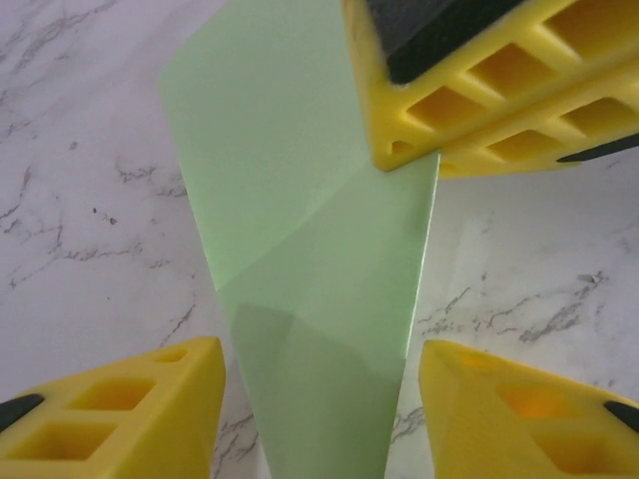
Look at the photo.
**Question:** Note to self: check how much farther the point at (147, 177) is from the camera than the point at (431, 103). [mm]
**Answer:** 86 mm.

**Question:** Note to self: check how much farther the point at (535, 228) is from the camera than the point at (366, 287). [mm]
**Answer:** 24 mm.

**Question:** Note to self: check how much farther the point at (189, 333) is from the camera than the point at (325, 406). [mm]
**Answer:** 27 mm.

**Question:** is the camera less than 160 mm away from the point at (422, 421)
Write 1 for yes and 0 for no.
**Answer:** 1

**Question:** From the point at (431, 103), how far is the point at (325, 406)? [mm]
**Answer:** 73 mm.

